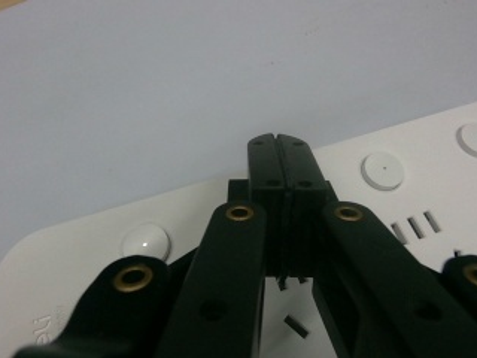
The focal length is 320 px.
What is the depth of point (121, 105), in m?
0.170
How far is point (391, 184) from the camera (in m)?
0.114
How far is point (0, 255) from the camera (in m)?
0.131
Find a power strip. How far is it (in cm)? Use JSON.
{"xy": [458, 175], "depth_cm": 11.8}
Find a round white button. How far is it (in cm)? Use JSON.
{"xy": [382, 167], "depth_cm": 11.7}
